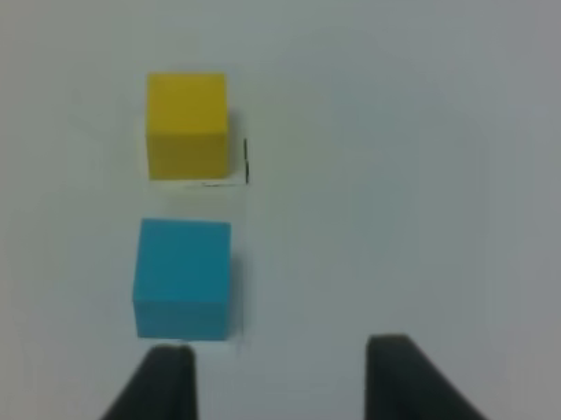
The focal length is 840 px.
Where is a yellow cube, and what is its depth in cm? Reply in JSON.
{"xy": [186, 109], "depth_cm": 42.0}
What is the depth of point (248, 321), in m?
0.394
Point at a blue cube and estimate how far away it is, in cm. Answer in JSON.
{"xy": [183, 258], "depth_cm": 36.9}
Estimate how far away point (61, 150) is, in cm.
45.1
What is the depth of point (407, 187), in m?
0.449
